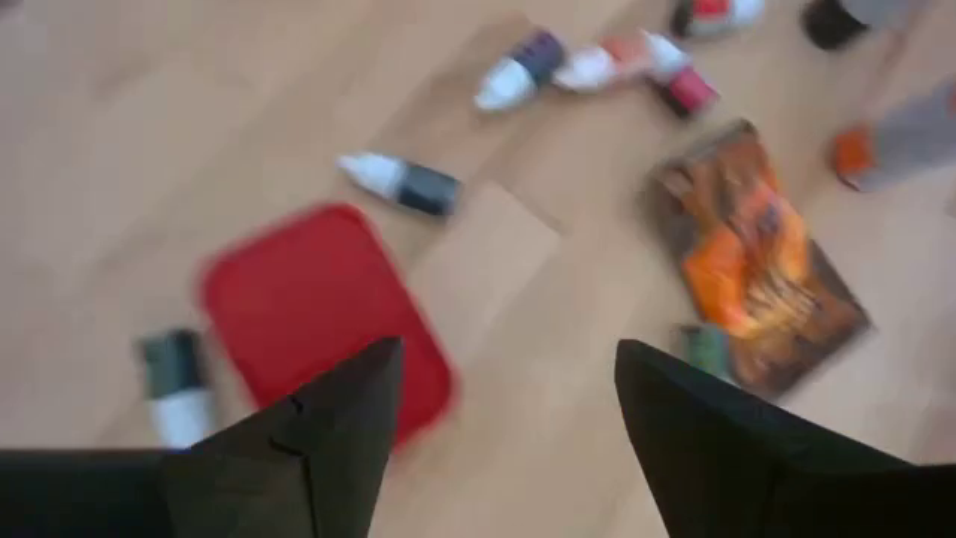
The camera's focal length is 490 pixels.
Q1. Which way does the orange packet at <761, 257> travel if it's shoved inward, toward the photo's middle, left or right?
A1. Left.

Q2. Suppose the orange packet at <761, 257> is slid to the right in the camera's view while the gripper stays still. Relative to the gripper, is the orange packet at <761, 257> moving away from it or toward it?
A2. Away from it.

